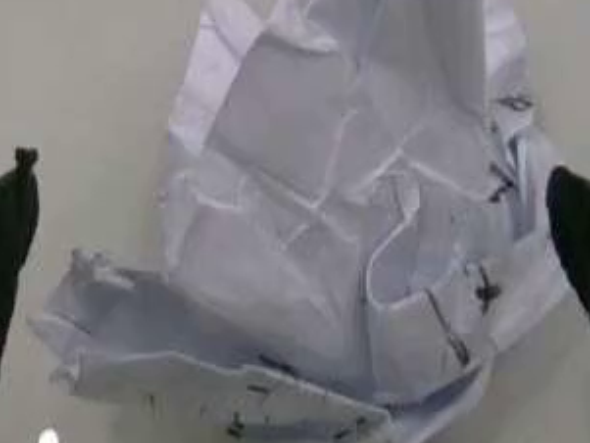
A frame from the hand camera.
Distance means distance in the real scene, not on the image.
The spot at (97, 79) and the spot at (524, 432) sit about sixteen centimetres from each other.
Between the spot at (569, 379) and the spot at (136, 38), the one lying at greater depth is the spot at (136, 38).
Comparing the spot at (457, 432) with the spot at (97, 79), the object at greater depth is the spot at (97, 79).
